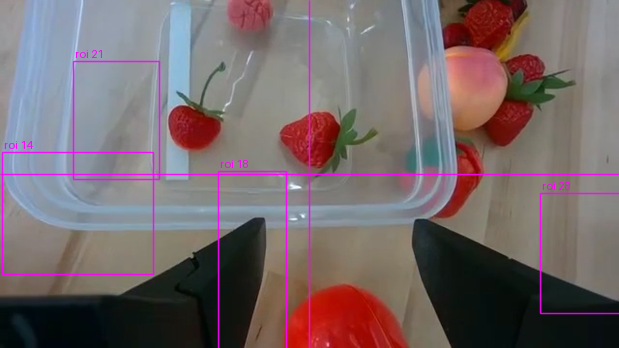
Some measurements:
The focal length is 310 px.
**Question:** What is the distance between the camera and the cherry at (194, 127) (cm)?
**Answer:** roughly 16.7 centimetres

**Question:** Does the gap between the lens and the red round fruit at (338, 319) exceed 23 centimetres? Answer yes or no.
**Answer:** no

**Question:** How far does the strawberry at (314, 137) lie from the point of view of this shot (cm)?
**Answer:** roughly 17.2 centimetres

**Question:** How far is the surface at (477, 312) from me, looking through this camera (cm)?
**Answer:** roughly 7.2 centimetres

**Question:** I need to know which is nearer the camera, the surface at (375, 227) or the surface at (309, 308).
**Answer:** the surface at (309, 308)

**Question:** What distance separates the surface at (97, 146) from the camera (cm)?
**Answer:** roughly 17.1 centimetres

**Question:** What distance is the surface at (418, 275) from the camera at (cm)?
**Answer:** roughly 19.5 centimetres

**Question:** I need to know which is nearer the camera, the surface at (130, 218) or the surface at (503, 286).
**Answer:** the surface at (503, 286)

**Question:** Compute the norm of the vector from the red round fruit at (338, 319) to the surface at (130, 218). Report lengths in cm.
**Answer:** roughly 9.4 centimetres

